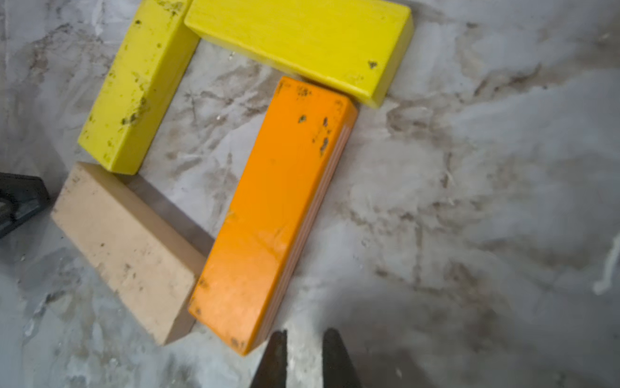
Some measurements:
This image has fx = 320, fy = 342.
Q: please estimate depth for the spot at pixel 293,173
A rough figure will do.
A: Roughly 11 cm.
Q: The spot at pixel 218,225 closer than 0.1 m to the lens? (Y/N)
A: N.
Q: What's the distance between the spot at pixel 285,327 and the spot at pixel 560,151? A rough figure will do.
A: Roughly 10 cm.
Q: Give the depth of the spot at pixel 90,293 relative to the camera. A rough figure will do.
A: Roughly 16 cm.
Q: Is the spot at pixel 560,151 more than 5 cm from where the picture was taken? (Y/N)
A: Y.
